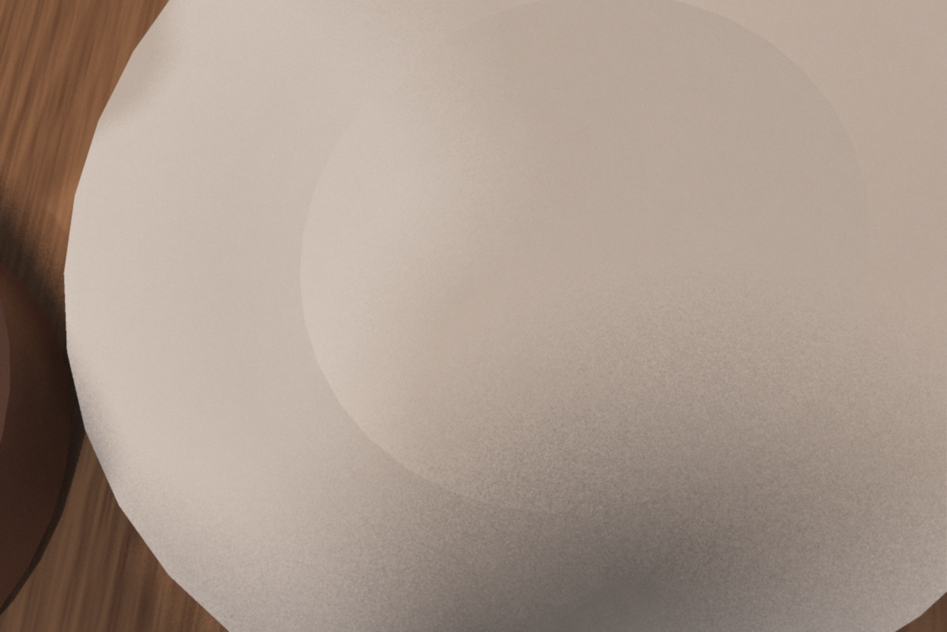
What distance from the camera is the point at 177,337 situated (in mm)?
317

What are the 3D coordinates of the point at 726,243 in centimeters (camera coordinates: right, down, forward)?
(5.3, -1.5, 30.9)

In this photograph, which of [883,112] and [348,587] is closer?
[348,587]

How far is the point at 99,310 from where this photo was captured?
314 mm

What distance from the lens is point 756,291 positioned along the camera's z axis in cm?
30.3

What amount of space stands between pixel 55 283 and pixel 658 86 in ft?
0.486

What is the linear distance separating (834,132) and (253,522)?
0.482ft

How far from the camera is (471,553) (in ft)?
0.952

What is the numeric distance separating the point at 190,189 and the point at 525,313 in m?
0.082

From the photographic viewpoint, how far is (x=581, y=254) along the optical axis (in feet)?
1.034

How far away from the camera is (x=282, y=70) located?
343 mm

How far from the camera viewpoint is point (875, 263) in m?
0.299

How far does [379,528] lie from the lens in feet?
0.969

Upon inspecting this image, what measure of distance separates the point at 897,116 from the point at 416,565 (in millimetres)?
137

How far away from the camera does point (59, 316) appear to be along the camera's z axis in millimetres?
344

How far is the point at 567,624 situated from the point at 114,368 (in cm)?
11.0

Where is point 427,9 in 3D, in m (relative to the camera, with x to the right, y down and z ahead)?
(-0.011, -0.072, 0.346)

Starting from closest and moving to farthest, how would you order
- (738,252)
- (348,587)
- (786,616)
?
(786,616) < (348,587) < (738,252)

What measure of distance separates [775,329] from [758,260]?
0.016m

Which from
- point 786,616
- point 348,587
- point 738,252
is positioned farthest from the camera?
point 738,252

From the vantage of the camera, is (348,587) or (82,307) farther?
(82,307)

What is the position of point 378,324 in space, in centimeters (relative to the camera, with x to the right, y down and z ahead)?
(-2.1, 0.2, 31.9)
